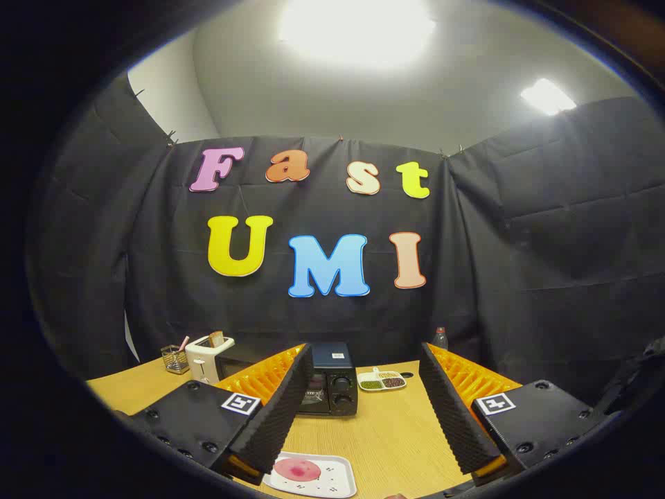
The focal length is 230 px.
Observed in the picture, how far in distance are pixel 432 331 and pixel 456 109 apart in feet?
7.172

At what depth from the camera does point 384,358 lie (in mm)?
890

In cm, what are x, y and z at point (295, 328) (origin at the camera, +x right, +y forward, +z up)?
(-16.7, 90.3, -38.0)

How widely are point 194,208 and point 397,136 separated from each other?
6.297 ft

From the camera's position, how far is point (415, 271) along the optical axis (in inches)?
40.28

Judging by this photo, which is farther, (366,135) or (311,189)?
(366,135)

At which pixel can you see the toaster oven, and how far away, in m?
(331, 389), 0.417 m

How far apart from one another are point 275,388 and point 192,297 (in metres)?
1.026

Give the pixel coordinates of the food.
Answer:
[297, 470]

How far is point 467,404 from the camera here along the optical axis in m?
0.059

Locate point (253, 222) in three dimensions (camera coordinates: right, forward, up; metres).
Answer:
(-0.374, 1.025, 0.144)

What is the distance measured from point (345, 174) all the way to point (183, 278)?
100.5cm

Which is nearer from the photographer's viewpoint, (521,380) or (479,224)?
(521,380)

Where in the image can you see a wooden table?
(393, 436)

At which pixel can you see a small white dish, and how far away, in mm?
(382, 380), 601 mm

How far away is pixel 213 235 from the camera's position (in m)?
0.981

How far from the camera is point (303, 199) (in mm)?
1081

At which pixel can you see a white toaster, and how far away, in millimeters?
[206,357], 506 millimeters

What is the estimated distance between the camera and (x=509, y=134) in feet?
2.587

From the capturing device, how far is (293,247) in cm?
100.5

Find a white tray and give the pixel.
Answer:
(338,482)

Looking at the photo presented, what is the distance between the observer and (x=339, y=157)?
46.51 inches

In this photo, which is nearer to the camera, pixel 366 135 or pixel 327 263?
pixel 327 263
